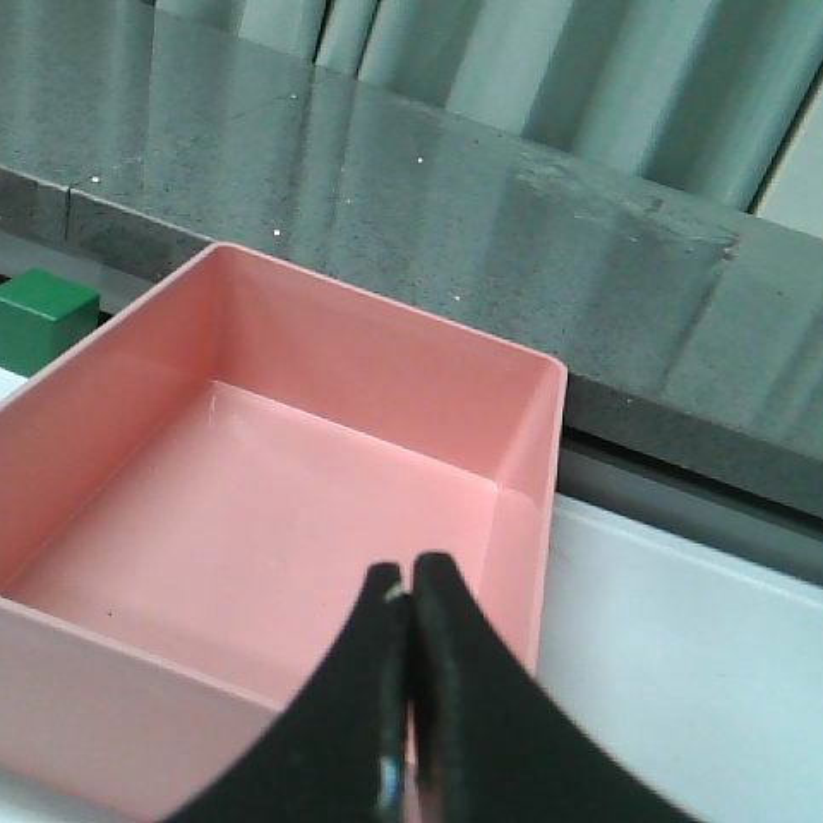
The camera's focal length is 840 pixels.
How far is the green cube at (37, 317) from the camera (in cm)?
54.7
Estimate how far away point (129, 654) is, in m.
0.268
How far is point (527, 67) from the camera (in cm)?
106.4
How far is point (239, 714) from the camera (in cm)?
27.1
